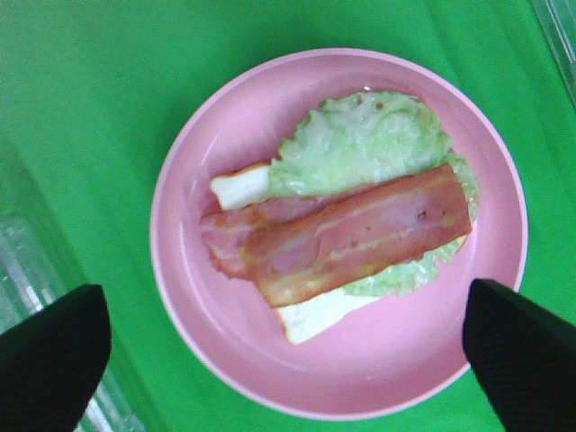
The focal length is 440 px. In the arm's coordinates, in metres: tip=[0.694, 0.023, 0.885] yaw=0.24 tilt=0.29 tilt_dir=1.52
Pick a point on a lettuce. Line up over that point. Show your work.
Lettuce: at (363, 139)
Spot straight below the gripper: (263, 235)
Gap right in the picture ~ 0.054 m
Gap up in the picture ~ 0.053 m
Picture right, in the arm's axes = (cos(yaw), sin(yaw)) = (cos(0.24), sin(0.24)) = (0.971, 0.238)
Picture up, in the arm's axes = (-sin(yaw), cos(yaw)) = (-0.238, 0.971)
Move = gap right * picture right + gap up * picture up = 0.054 * (0.971, 0.238) + 0.053 * (-0.238, 0.971) = (0.040, 0.064) m
New position = tip + move = (0.694, 0.023) + (0.040, 0.064) = (0.734, 0.087) m
Length of the move = sqrt(0.040**2 + 0.064**2) = 0.075 m
Lined up before the move (within 0.02 m)? 0.075 >= 0.02, so no
